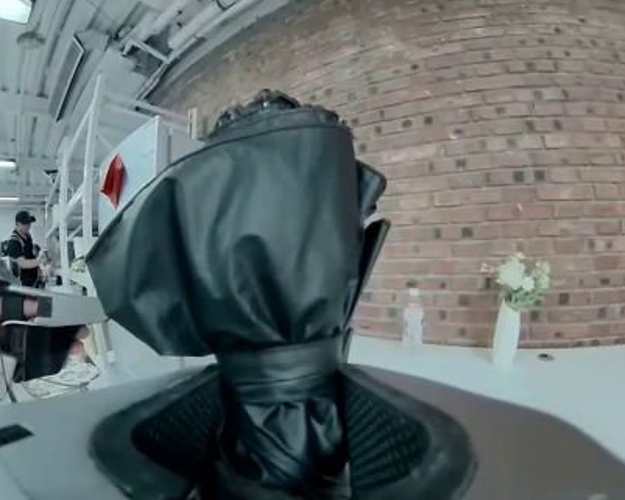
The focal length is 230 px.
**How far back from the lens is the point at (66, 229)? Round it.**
approximately 114 cm

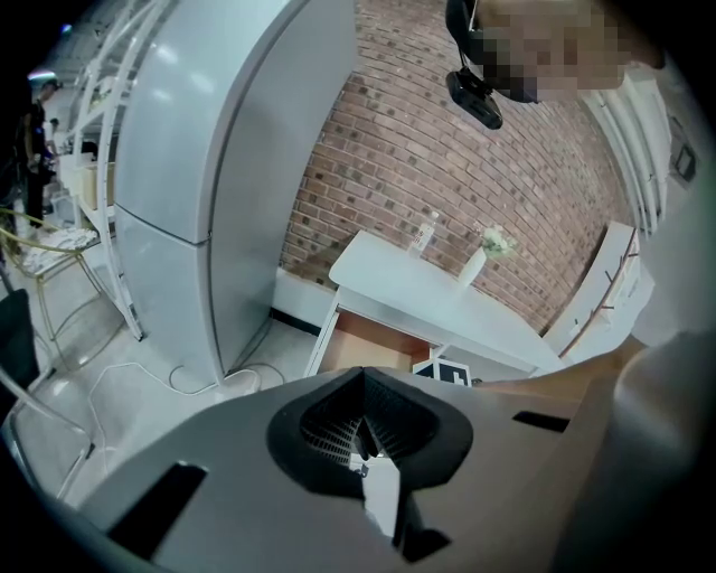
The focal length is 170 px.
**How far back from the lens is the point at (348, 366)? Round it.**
approximately 43 cm

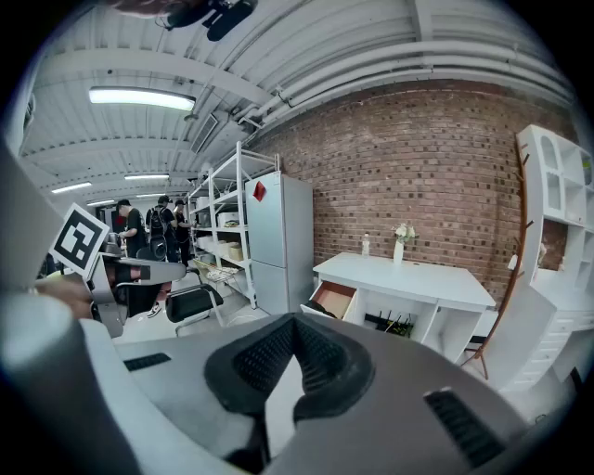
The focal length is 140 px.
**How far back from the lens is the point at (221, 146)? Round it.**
approximately 212 cm

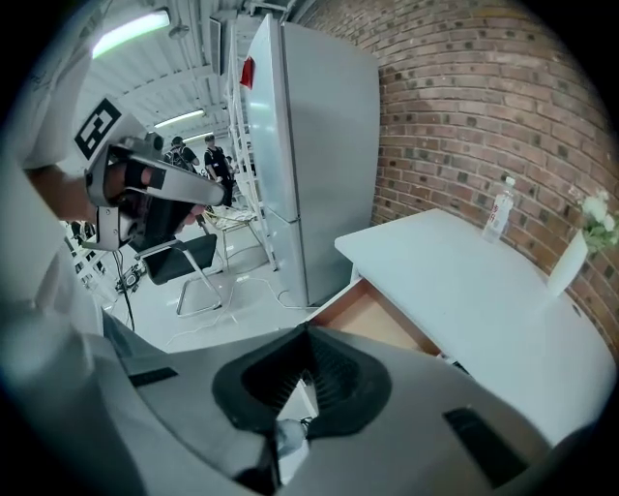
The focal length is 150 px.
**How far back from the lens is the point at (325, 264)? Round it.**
approximately 85 cm

